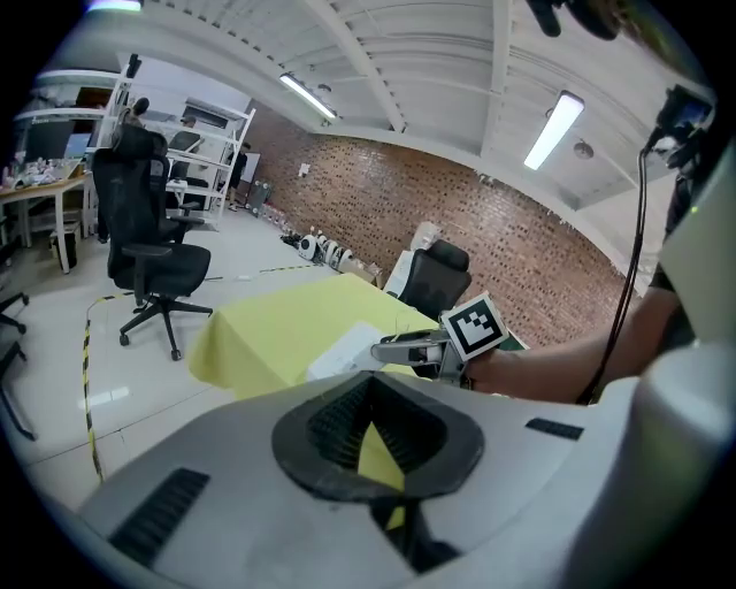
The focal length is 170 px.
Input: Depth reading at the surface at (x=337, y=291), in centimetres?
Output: 60.9
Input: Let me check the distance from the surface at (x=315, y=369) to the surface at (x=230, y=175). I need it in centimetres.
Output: 310.3
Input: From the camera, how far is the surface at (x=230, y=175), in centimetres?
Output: 185.9
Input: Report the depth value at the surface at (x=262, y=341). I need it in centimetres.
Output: 29.5
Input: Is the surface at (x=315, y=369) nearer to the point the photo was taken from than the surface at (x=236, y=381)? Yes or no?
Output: Yes.
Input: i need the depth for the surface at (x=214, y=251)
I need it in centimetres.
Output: 175.1
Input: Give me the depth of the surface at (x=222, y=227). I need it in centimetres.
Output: 241.8
